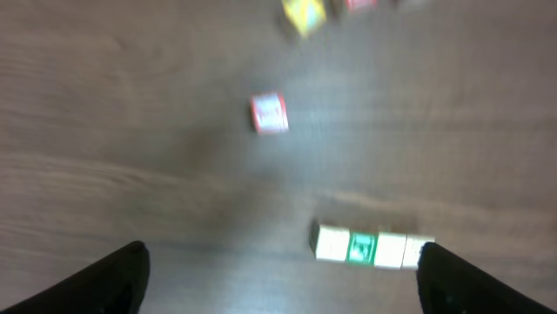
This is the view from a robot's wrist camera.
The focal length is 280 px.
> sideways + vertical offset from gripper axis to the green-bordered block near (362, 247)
right 83 mm, down 131 mm
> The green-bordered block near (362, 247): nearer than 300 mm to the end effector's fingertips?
yes
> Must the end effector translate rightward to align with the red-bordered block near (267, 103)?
no
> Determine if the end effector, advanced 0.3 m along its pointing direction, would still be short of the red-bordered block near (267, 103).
no
